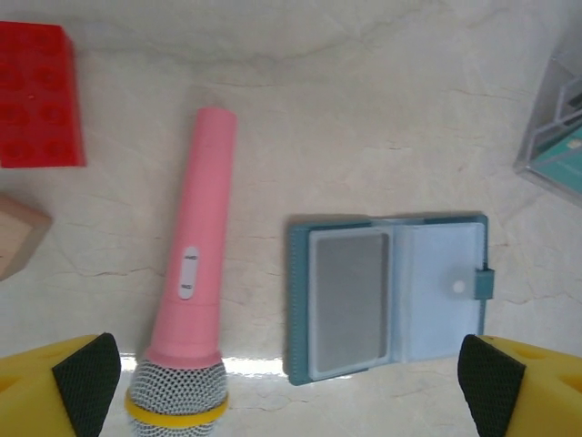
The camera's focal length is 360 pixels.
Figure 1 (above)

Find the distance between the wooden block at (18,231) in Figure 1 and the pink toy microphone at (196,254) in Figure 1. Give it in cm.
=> Roughly 7.7 cm.
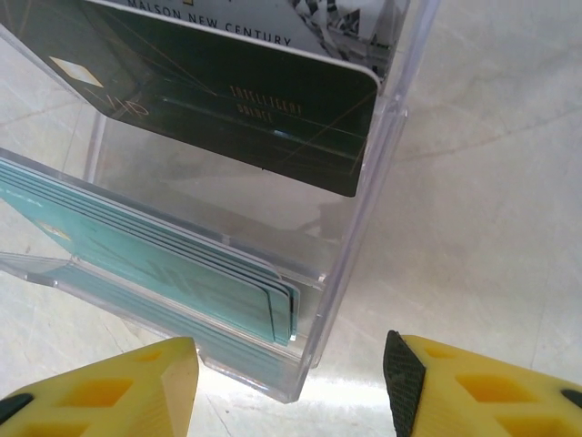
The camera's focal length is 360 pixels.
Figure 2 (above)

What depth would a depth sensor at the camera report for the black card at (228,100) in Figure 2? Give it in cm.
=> 7.4 cm from the camera.
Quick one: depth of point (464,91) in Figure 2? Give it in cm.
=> The depth is 10.5 cm.
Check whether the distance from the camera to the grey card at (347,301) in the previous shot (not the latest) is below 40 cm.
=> Yes
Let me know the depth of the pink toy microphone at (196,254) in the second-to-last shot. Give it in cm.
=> About 17.8 cm from the camera.
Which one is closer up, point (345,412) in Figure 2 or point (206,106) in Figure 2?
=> Point (206,106) in Figure 2 is in front.
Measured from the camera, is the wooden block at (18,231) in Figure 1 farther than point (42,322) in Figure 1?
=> No
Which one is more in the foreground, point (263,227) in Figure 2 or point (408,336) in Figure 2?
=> Closer: point (408,336) in Figure 2
